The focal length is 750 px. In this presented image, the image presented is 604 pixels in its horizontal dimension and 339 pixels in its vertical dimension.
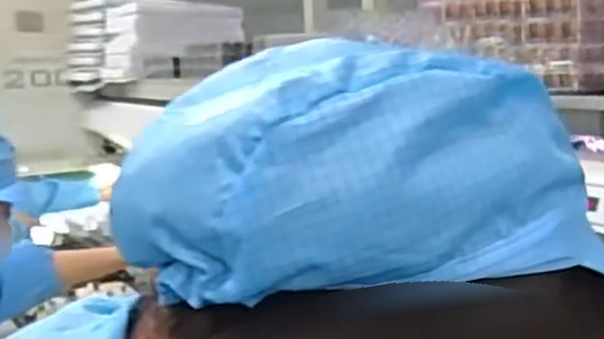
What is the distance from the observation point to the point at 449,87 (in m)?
0.28

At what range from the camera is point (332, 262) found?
278mm

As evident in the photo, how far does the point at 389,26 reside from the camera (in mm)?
1115

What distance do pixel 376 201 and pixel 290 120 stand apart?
0.04 meters

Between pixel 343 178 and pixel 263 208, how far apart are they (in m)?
0.03

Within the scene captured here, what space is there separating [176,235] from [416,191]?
8.9 centimetres

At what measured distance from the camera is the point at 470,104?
0.29m

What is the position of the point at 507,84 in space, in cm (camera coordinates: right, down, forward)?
(8.4, -3.5, 29.8)

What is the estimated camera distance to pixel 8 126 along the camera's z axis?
2435mm

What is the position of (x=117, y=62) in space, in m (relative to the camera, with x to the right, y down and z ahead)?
(-0.491, -0.296, 2.222)

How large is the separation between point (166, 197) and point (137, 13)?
6.485 ft

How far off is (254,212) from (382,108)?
6.0cm

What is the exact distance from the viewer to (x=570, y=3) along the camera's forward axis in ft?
2.60

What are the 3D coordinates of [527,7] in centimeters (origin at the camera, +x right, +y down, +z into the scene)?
(25.9, -18.7, 83.2)

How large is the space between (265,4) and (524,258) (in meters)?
2.06

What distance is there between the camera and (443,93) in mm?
284

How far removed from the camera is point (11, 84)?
2417mm

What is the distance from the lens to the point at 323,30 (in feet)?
3.87
